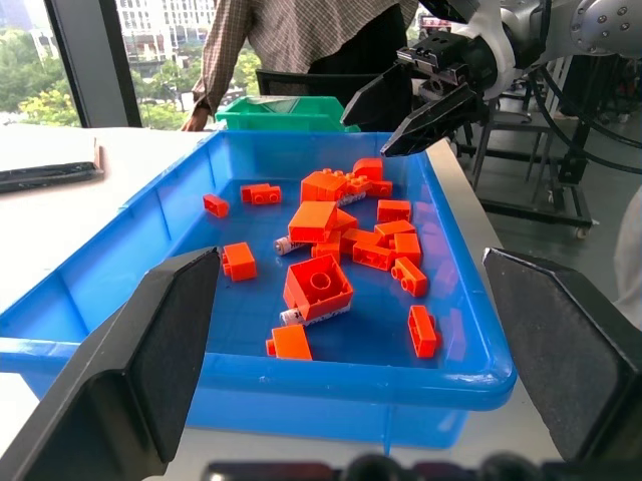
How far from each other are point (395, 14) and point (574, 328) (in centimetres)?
101.4

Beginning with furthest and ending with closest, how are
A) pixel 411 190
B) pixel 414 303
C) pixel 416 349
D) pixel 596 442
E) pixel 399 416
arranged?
1. pixel 411 190
2. pixel 414 303
3. pixel 416 349
4. pixel 399 416
5. pixel 596 442

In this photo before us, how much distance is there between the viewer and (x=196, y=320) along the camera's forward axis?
3.33 inches

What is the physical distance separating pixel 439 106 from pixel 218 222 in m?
0.226

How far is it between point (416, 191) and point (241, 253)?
0.169 meters

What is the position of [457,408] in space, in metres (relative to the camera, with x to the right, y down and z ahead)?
(0.052, 0.064, 0.151)

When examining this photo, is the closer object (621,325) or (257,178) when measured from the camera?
(621,325)

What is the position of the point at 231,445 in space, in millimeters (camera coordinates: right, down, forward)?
(-44, 99, 192)

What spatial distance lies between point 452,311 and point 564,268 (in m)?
0.144

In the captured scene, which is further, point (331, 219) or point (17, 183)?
point (17, 183)

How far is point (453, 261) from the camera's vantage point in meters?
0.224

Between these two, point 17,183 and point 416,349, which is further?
point 17,183

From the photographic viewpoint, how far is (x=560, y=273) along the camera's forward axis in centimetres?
7.6

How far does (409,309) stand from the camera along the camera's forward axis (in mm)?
271

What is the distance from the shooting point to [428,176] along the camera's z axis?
331 mm

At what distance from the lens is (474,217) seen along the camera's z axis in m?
0.400

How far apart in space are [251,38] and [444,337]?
98.9 centimetres

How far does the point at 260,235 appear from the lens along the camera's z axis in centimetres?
36.5

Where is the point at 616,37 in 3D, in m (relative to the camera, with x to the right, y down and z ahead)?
(0.210, -0.147, 0.280)

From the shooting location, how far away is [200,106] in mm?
1025

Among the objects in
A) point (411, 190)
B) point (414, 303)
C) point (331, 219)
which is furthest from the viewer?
point (411, 190)

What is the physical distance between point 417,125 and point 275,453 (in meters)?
0.228

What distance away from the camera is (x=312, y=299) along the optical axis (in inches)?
9.70
